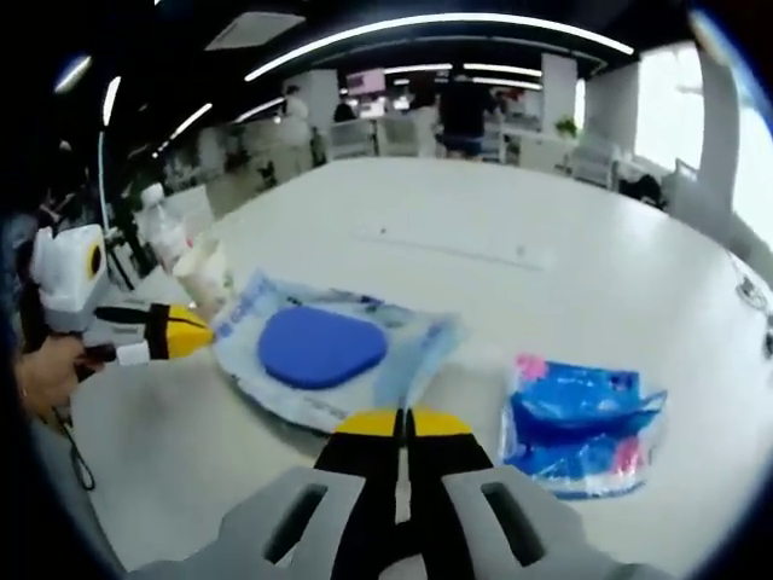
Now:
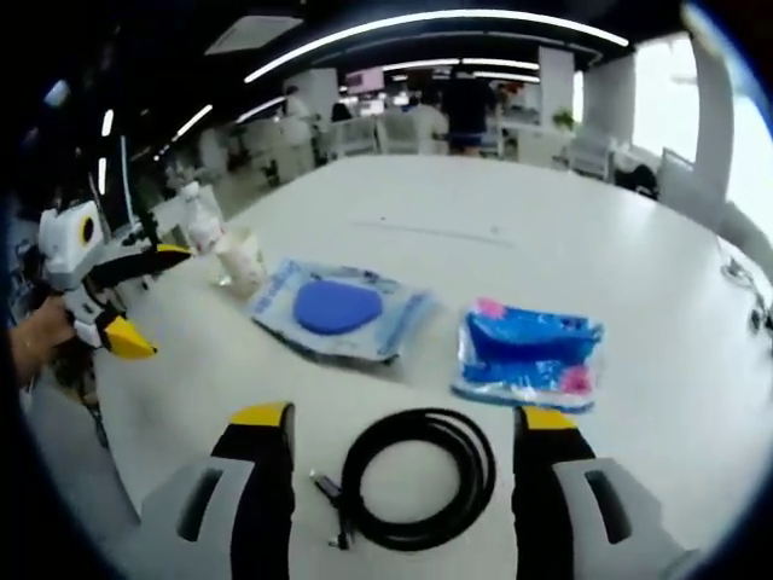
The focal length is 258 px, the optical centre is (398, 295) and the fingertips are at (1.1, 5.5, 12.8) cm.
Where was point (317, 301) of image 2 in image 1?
[291, 337]
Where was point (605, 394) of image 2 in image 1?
[658, 469]
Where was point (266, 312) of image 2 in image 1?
[223, 344]
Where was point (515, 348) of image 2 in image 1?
[566, 430]
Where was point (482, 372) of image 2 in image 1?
[523, 460]
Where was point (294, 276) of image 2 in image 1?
[266, 297]
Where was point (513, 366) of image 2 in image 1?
[560, 448]
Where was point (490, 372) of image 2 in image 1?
[533, 458]
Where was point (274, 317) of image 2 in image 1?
[232, 353]
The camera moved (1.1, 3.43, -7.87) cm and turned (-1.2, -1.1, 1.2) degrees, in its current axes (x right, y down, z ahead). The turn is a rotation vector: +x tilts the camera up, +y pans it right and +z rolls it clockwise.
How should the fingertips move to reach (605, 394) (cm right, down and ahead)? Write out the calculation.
In image 1: (658, 469)
Lens distortion: too large to triangulate
Estimated depth ≈ 16.5 cm
Right of the camera ≈ 18.9 cm
Down from the camera ≈ 9.1 cm
Offset = (right, down, depth) - fingertips = (18.9, 9.1, 16.5) - (1.1, 5.5, 12.8) = (17.8, 3.6, 3.7) cm
Between the fingers? no
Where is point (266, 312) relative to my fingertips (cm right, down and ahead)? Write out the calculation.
In image 1: (223, 344)
Lens distortion: too large to triangulate
Estimated depth ≈ 28.2 cm
Right of the camera ≈ -16.0 cm
Down from the camera ≈ 2.1 cm
Offset = (right, down, depth) - fingertips = (-16.0, 2.1, 28.2) - (1.1, 5.5, 12.8) = (-17.1, -3.4, 15.4) cm
Between the fingers? no
